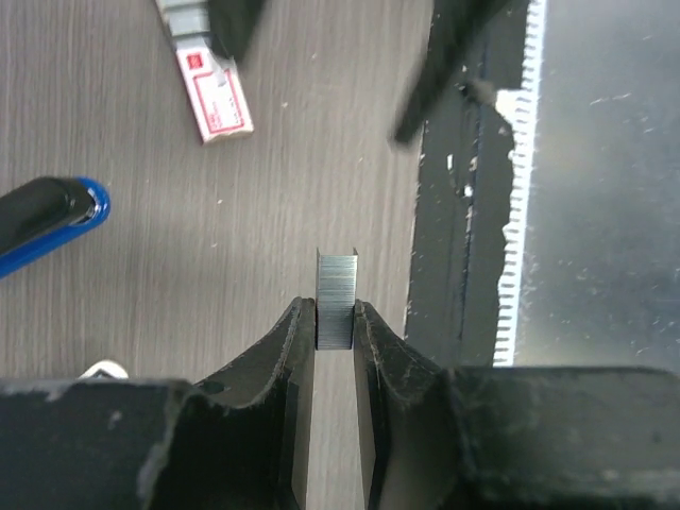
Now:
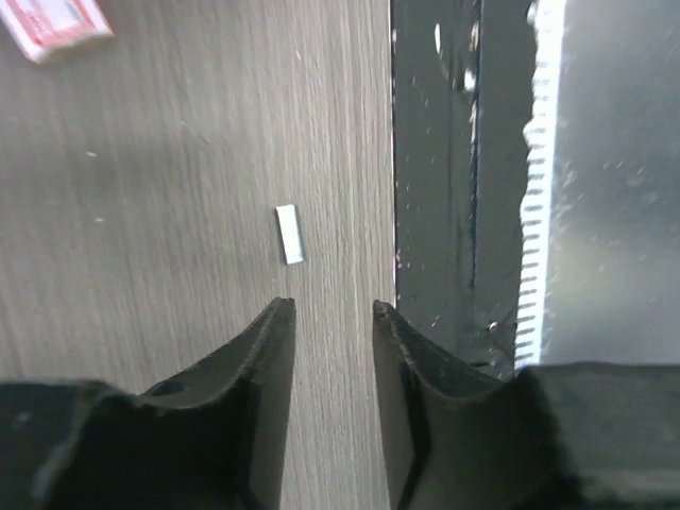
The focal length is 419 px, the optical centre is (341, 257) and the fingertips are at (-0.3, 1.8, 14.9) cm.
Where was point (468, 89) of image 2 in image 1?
[466, 196]
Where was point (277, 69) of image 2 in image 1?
[346, 166]
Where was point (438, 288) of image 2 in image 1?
[435, 334]
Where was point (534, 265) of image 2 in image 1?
[507, 328]
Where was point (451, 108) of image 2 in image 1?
[454, 207]
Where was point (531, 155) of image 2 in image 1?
[507, 247]
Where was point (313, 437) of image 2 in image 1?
[329, 442]
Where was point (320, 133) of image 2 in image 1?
[367, 211]
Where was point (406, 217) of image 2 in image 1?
[417, 277]
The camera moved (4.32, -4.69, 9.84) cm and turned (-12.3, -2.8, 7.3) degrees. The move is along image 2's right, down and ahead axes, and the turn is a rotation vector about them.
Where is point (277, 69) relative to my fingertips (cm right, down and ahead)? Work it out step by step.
Match in image 1: (346, 166)
Lens distortion: small
Corrected for the turn = (346, 166) rotated by (12.3, 2.8, -7.3) degrees = (349, 64)
Disparity in x = 349 - 277 = 72 px
Pixels from centre = 349 - 341 = 8 px
Depth = (focal length · move right - pixels from centre · move ahead) / disparity = (419 · 4.32 - 8 · 9.84) / 72 = (1810.08 - 78.72) / 72 = 1731.36 / 72 = 24.0 cm
Right of the camera = (x - centre x) · depth / focal length = (277 - 341) · 24.0 / 419 = -3.7 cm
Down from the camera = (y - centre y) · depth / focal length = (69 - 257) · 24.0 / 419 = -10.8 cm
Offset = (right, down, depth) - fingertips = (-3.7, -10.8, 24.0) - (-0.3, 1.8, 14.9) = (-3.4, -12.6, 9.1) cm
Would closing now pinch that exact spot? no
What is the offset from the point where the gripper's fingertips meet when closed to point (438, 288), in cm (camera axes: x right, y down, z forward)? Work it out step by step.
Match in image 1: (435, 334)
Lens distortion: small
Corrected for the turn = (435, 334) rotated by (12.3, 2.8, -7.3) degrees = (459, 230)
Disparity in y = 230 - 288 = -58 px
Pixels from centre = 230 - 257 = -27 px
Depth = (focal length · move down - pixels from centre · move ahead) / disparity = (419 · (-4.69) - (-27) · 9.84) / (-58) = (-1965.11 - (-265.68)) / (-58) = -1699.43 / (-58) = 29.3 cm
Right of the camera = (x - centre x) · depth / focal length = (438 - 341) · 29.3 / 419 = 6.8 cm
Down from the camera = (y - centre y) · depth / focal length = (288 - 257) · 29.3 / 419 = 2.2 cm
Offset = (right, down, depth) - fingertips = (6.8, 2.2, 29.3) - (-0.3, 1.8, 14.9) = (7.1, 0.4, 14.4) cm
Would closing now pinch that exact spot? no
